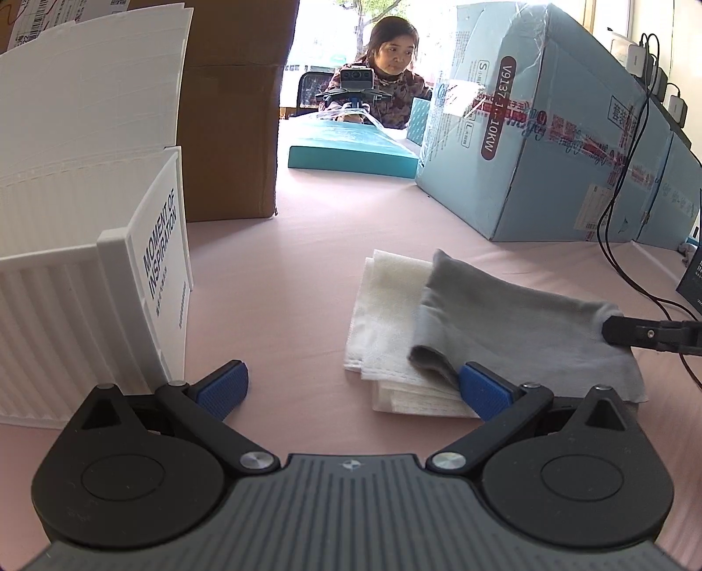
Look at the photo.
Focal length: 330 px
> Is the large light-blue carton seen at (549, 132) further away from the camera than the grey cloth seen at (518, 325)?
yep
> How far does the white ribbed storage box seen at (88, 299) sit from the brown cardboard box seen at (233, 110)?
~21.1 cm
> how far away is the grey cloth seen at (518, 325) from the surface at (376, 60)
~134.5 cm
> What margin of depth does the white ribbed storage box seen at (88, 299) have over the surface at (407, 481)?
~2.2 cm
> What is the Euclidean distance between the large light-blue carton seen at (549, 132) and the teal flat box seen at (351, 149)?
~27.9 cm
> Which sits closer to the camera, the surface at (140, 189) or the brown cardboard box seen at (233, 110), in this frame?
the surface at (140, 189)
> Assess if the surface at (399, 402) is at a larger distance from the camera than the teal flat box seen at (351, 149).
nope
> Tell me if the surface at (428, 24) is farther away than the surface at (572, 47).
yep
